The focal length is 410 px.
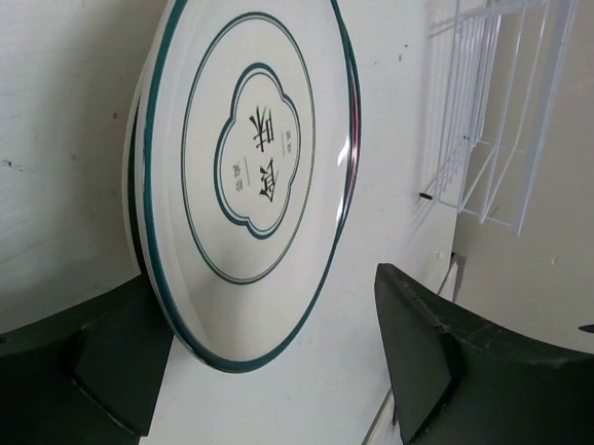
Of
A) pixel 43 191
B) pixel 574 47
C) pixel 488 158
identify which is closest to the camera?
pixel 43 191

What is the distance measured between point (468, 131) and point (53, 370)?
2.361 feet

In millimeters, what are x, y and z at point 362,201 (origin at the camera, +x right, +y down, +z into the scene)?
(56, -18, 350)

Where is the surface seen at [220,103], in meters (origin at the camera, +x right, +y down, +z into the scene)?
(-0.030, -0.046, 0.156)

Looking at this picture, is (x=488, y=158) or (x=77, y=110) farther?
(x=488, y=158)

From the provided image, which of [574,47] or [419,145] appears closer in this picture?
[419,145]

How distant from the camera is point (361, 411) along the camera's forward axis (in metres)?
0.50

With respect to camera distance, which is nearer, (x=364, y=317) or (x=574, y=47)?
(x=364, y=317)

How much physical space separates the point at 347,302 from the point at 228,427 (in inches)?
6.51

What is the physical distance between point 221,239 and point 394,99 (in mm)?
255

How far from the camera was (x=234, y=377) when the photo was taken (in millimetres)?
236

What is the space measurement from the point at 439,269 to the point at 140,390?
28.64 inches

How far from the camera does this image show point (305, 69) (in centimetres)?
20.4

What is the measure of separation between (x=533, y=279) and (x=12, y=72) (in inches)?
38.59

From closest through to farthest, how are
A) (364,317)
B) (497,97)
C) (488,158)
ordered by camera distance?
(364,317) → (497,97) → (488,158)

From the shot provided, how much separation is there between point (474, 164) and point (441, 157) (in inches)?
12.24

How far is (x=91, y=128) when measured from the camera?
13.1 centimetres

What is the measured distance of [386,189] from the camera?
398 mm

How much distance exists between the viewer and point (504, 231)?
862 millimetres

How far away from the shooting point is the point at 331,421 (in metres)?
0.41

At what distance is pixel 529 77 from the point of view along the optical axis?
708 millimetres

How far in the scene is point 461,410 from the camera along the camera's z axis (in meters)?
0.07

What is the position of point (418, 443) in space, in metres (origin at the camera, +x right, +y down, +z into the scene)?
(0.030, 0.055, 0.099)
